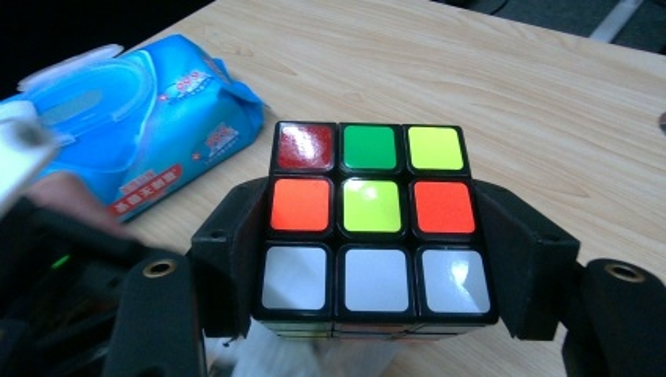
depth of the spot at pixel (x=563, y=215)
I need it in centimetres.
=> roughly 22.2 cm
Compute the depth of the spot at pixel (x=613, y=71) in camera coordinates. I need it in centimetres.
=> roughly 30.0 cm
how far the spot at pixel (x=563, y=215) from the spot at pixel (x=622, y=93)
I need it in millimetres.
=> roughly 146 mm
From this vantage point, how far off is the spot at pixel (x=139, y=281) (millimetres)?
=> roughly 63 mm
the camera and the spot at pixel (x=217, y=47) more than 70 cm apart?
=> no
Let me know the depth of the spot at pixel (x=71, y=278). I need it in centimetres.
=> roughly 11.3 cm
